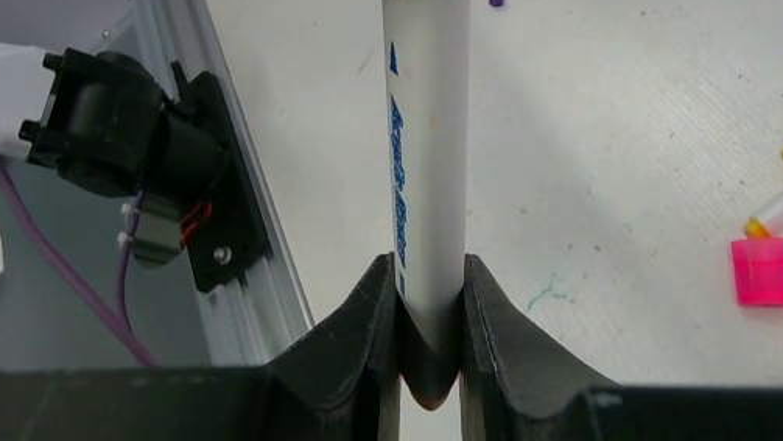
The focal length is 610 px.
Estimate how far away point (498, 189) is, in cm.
37.8
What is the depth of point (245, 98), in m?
0.531
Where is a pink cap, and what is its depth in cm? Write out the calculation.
Pixel: (763, 262)
Opposite edges: (763, 239), (767, 304)
Size in pixels = sqrt((767 - 763)^2 + (304 - 239)^2) = 65 px
Actual size: about 3.0 cm
Depth = focal length * actual size / size in pixels = 610 * 3.0 / 65 = 28.2 cm
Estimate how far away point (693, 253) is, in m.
0.310
